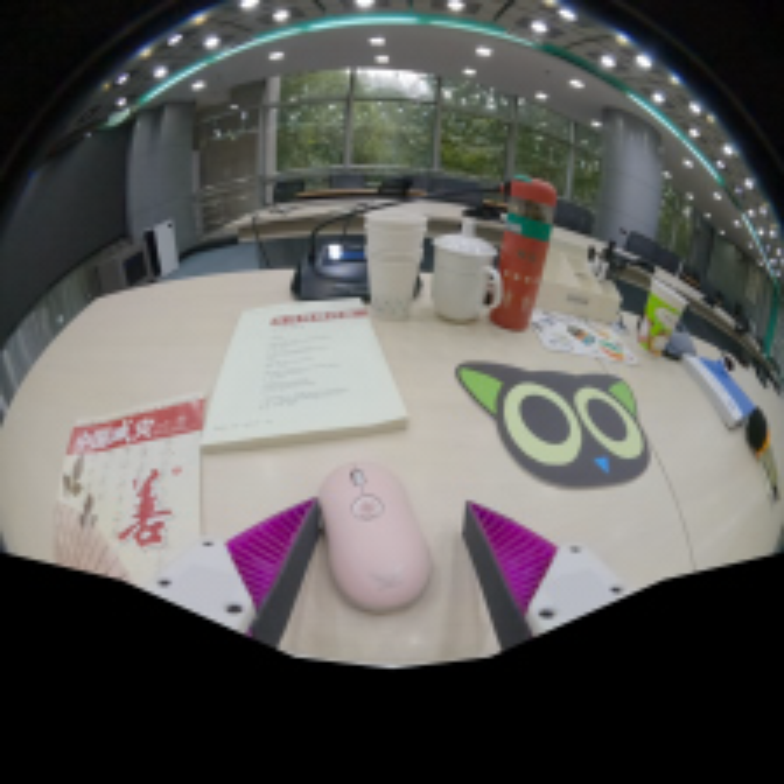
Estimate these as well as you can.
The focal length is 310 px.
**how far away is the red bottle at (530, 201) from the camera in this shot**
Its depth is about 300 mm.

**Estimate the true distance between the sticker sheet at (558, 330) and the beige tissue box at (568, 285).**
Straight line: 109 mm.

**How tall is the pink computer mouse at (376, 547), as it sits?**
It's 41 mm tall.

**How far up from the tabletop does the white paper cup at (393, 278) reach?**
Its top is 85 mm up.

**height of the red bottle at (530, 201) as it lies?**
It stands 208 mm high.

